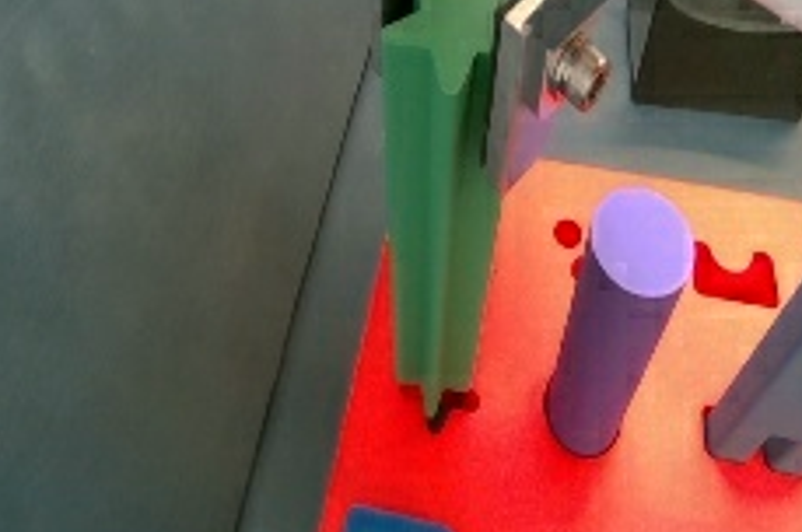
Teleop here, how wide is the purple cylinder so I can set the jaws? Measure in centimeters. Around 2.9 cm.
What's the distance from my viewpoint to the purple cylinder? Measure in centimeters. Around 17.3 cm.
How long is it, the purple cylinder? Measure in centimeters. Around 9.8 cm.
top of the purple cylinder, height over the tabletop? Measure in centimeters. Around 15.0 cm.
